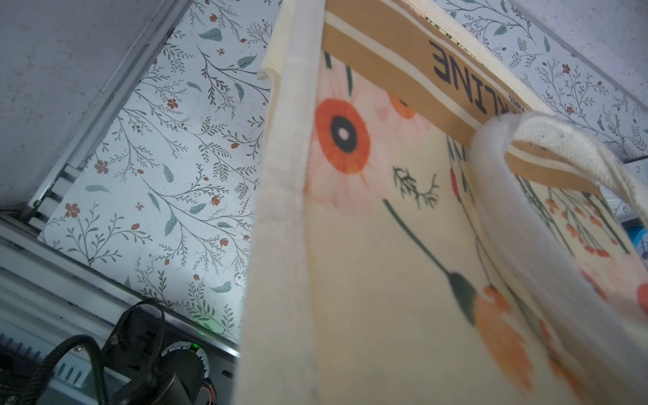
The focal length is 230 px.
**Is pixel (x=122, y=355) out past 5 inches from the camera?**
Yes

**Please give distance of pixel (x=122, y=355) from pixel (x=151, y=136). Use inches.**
10

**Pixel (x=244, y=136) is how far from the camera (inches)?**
13

